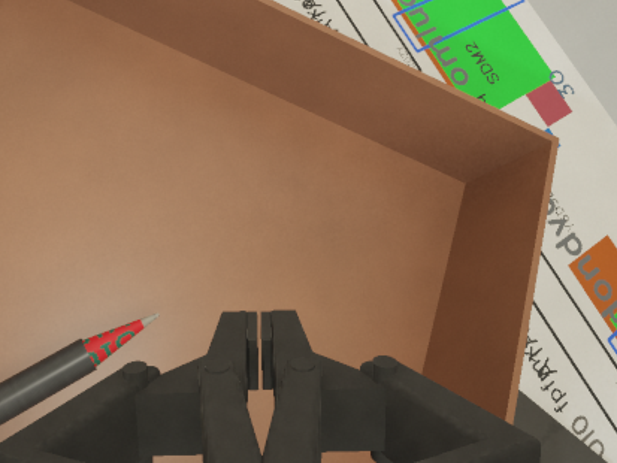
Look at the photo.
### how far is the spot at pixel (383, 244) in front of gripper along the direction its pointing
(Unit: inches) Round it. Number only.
3

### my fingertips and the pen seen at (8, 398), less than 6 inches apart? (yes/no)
yes

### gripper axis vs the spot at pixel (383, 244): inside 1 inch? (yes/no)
no

